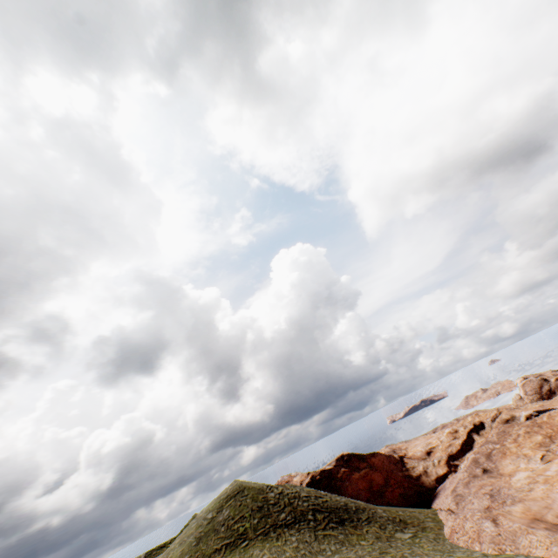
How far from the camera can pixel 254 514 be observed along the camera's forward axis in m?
27.6

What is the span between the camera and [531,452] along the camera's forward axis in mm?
32719

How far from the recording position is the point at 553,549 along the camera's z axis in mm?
16172

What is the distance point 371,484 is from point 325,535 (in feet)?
68.4

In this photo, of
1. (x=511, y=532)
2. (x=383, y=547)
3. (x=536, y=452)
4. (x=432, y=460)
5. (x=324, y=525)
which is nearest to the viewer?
(x=511, y=532)

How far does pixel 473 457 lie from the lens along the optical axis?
3628cm

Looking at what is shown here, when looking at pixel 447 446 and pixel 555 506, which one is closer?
pixel 555 506

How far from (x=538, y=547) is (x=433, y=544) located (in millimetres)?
7727

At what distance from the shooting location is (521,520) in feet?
66.2

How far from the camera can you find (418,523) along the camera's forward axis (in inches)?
1062

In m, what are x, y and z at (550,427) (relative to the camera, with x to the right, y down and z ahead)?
(35.90, 19.65, 36.88)

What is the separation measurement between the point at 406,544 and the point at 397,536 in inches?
86.4

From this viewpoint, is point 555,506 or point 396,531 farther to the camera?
point 396,531

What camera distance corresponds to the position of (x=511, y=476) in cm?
2778

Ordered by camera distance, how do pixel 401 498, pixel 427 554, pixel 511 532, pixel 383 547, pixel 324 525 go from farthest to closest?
pixel 401 498
pixel 324 525
pixel 383 547
pixel 427 554
pixel 511 532

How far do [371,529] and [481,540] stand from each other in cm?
926

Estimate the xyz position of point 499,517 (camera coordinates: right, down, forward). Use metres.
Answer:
(16.61, 17.99, 21.05)

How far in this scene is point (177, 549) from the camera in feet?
87.0

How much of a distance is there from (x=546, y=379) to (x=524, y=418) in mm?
37833

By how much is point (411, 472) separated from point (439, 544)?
28.7 m

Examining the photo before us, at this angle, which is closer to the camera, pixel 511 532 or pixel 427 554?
pixel 511 532

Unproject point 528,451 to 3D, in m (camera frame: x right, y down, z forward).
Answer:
(29.63, 20.43, 33.09)

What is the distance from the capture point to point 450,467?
4553cm
